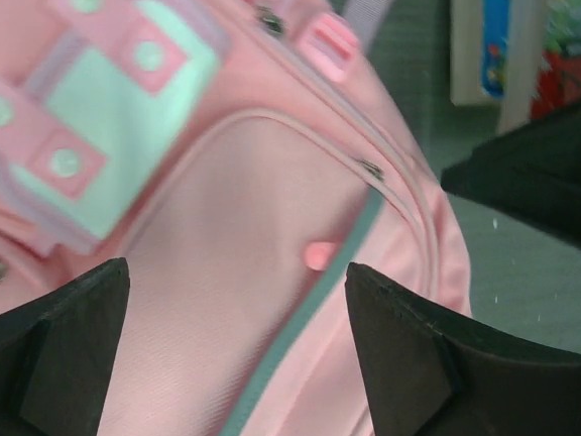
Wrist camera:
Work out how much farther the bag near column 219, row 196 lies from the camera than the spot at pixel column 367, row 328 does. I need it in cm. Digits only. 9.0
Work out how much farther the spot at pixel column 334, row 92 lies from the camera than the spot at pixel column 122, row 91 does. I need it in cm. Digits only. 4.2
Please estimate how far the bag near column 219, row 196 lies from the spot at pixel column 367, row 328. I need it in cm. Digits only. 11.5
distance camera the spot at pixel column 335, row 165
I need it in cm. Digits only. 22.0
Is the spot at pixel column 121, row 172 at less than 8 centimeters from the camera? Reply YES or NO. NO
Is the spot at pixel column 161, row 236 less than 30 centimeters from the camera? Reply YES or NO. YES
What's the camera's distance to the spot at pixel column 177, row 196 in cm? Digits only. 20.9
